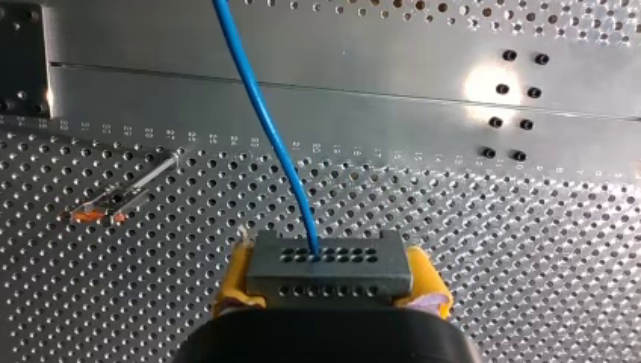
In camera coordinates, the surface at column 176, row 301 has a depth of 49 cm.
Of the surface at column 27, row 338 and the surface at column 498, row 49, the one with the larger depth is the surface at column 27, row 338.
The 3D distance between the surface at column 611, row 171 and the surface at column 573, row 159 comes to 4 cm.
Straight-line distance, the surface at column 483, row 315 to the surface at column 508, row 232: 10 cm.
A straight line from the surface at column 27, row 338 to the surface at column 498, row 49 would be 57 cm long.
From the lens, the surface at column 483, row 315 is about 50 cm away.
